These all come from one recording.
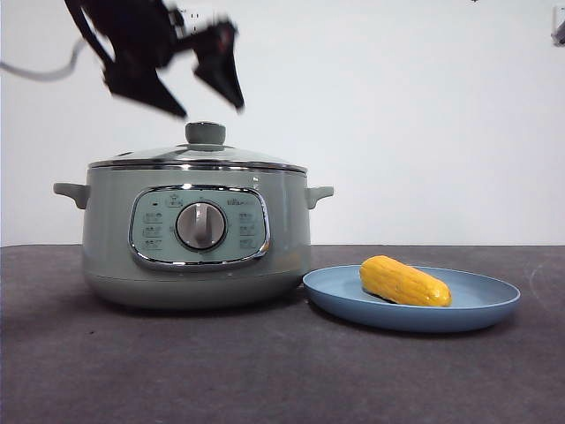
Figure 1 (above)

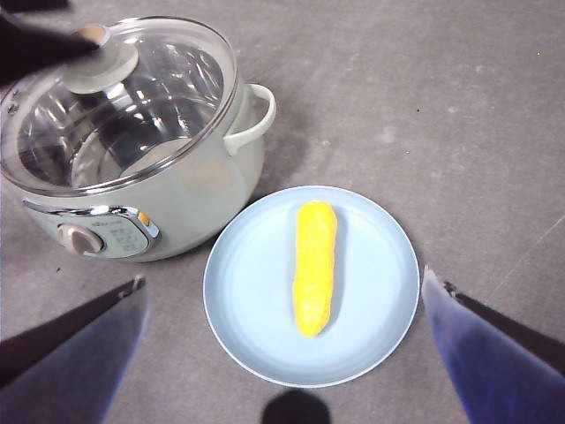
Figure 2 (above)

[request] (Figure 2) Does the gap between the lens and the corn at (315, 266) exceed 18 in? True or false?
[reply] false
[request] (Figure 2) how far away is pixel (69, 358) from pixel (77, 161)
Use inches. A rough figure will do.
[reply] roughly 16 in
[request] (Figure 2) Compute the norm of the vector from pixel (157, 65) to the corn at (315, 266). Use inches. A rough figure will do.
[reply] roughly 11 in
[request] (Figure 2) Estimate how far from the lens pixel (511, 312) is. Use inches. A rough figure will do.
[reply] roughly 14 in
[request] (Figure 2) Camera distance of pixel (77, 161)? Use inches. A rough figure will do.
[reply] roughly 17 in
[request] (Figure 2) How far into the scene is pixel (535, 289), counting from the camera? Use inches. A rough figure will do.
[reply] roughly 14 in
